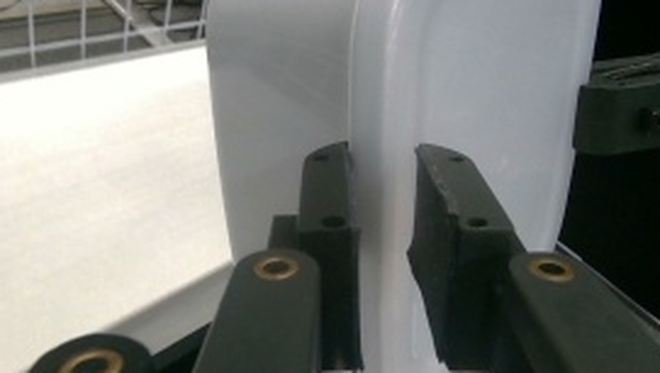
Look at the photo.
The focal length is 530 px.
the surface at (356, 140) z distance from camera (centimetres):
11.8
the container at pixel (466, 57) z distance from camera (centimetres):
15.0
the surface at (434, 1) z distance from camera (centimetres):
12.2
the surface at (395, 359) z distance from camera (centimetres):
13.9
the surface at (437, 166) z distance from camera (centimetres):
10.2
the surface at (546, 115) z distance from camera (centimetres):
18.7
